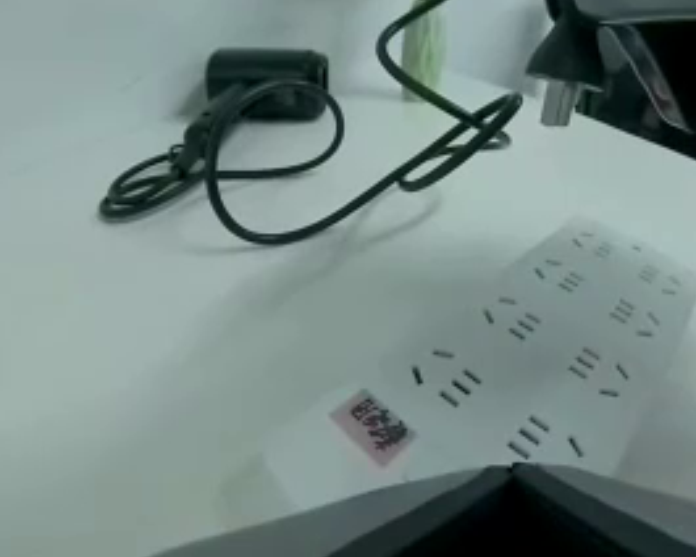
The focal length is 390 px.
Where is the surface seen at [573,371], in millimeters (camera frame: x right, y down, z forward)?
(85, 38, 135)

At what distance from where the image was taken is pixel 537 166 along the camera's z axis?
1.145 ft

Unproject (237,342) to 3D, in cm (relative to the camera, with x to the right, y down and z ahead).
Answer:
(-5.4, 3.1, 20.5)

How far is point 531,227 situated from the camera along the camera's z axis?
0.266m

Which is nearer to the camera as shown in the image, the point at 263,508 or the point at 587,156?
the point at 263,508

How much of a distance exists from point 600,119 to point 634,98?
0.409 ft

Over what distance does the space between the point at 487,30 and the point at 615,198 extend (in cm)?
61.9

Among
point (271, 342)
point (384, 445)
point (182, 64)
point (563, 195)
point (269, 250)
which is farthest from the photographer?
point (182, 64)

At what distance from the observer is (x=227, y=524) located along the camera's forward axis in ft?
0.461

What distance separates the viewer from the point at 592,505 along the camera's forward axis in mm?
69

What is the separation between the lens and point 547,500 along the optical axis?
0.251 feet

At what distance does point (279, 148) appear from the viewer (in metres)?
0.386

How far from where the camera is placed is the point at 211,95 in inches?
16.31

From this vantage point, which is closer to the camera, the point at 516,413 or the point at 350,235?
the point at 516,413

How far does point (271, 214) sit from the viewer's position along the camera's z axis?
0.966 feet

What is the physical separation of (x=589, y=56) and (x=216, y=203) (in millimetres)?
202

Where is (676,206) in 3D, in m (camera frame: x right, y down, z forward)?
(0.309, -0.072, 0.288)

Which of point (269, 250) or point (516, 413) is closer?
point (516, 413)

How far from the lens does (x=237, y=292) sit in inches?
9.17

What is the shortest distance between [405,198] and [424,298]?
112 mm

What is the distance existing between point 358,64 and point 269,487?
0.583m

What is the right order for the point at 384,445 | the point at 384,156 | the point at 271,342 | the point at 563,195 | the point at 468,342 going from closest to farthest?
1. the point at 384,445
2. the point at 468,342
3. the point at 271,342
4. the point at 563,195
5. the point at 384,156
